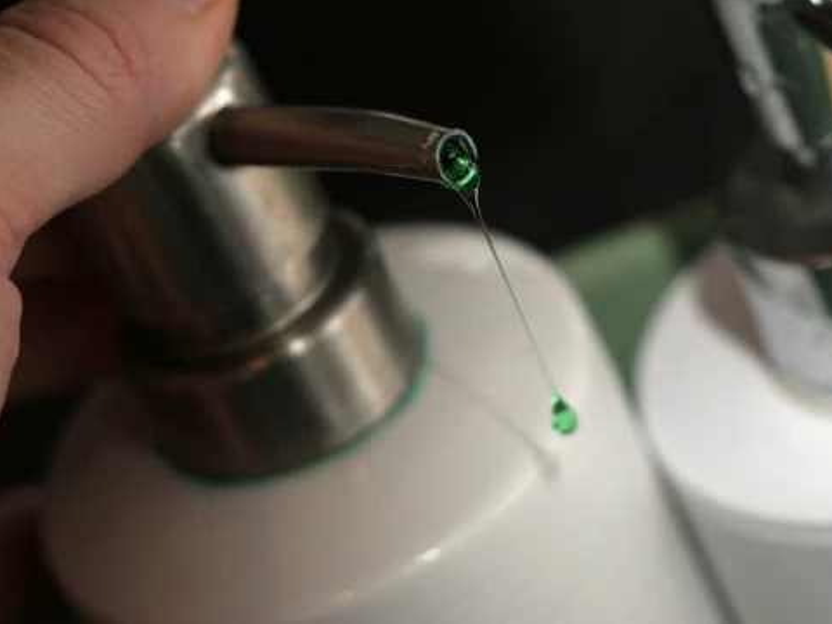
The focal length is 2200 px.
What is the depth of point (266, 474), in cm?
26.2
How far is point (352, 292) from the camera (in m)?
0.261
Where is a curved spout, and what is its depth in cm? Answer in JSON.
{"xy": [337, 141], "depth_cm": 23.5}
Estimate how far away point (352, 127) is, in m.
0.233
